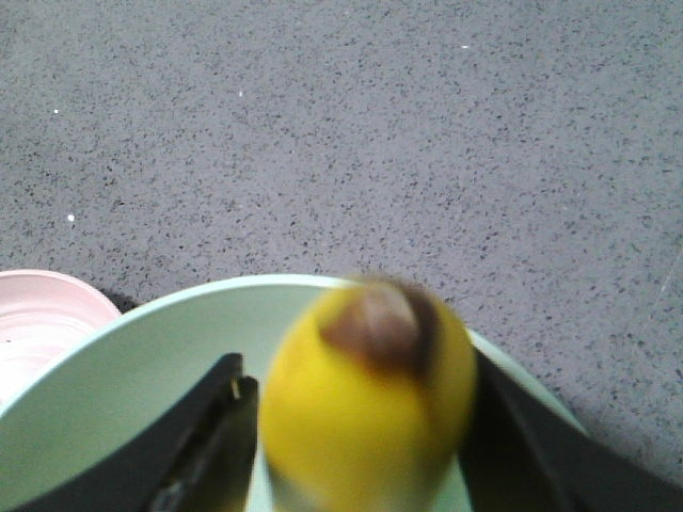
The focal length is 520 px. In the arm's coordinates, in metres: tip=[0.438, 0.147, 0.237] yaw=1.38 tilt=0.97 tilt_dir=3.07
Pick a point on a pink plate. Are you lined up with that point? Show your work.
Pink plate: at (50, 309)
Where the gripper would land if lowered vertically: (351, 387)
Error right in the picture ≈ -0.177 m
Error up in the picture ≈ 0.090 m
Picture right, in the arm's axes = (cos(yaw), sin(yaw)) = (cos(1.38), sin(1.38)) = (0.190, 0.982)
Picture up, in the arm's axes = (-sin(yaw), cos(yaw)) = (-0.982, 0.190)
Move = error right · picture right + error up · picture up = -0.177 · (0.190, 0.982) + 0.090 · (-0.982, 0.190) = (-0.122, -0.157) m
Goal = tip + move = (0.438, 0.147) + (-0.122, -0.157) = (0.316, -0.010) m
Length of the move = √((-0.122)² + (-0.157)²) = 0.199 m
Lined up (within 0.02 m)? 0.199 ≥ 0.02, so no
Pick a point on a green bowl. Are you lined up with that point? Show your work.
Green bowl: at (129, 372)
Where the gripper would land if lowered vertically: (351, 387)
Error right in the picture ≈ -0.083 m
Error up in the picture ≈ 0.026 m
Picture right, in the arm's axes = (cos(yaw), sin(yaw)) = (cos(1.38), sin(1.38)) = (0.190, 0.982)
Picture up, in the arm's axes = (-sin(yaw), cos(yaw)) = (-0.982, 0.190)
Move = error right · picture right + error up · picture up = -0.083 · (0.190, 0.982) + 0.026 · (-0.982, 0.190) = (-0.041, -0.077) m
Goal = tip + move = (0.438, 0.147) + (-0.041, -0.077) = (0.397, 0.070) m
Length of the move = √((-0.041)² + (-0.077)²) = 0.087 m
Lined up (within 0.02 m)? 0.087 ≥ 0.02, so no
